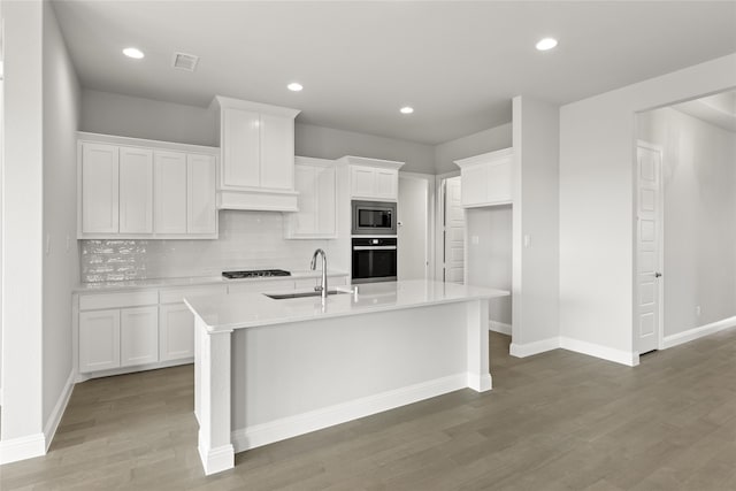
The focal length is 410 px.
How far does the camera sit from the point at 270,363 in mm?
2604

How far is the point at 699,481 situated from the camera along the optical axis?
218cm

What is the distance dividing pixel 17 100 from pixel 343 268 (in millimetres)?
3445

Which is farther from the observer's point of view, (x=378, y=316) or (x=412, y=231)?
(x=412, y=231)

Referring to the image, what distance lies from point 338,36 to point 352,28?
0.16 meters

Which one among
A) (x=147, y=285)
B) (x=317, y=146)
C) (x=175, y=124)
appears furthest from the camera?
(x=317, y=146)

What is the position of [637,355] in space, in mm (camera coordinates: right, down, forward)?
(2783, 1139, 4180)

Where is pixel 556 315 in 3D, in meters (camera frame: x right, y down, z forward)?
(2.20, 0.82, 4.75)

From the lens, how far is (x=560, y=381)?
12.1 feet

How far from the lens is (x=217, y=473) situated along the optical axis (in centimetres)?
225

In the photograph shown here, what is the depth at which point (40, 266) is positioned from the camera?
245 cm

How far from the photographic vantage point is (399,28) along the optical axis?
302cm

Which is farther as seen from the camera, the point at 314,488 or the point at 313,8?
the point at 313,8

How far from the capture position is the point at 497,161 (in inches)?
189

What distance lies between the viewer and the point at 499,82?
159 inches

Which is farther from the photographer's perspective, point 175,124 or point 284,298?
point 175,124

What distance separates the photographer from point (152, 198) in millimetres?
4133

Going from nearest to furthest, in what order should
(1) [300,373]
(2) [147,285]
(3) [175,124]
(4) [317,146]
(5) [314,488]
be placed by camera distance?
(5) [314,488], (1) [300,373], (2) [147,285], (3) [175,124], (4) [317,146]

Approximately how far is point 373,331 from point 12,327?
2223 mm

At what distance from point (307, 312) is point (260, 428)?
83cm

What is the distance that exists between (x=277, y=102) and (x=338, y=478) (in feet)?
12.5

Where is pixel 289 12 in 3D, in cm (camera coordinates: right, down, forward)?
(-54, -161, 280)

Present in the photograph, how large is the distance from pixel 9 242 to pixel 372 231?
3619 millimetres
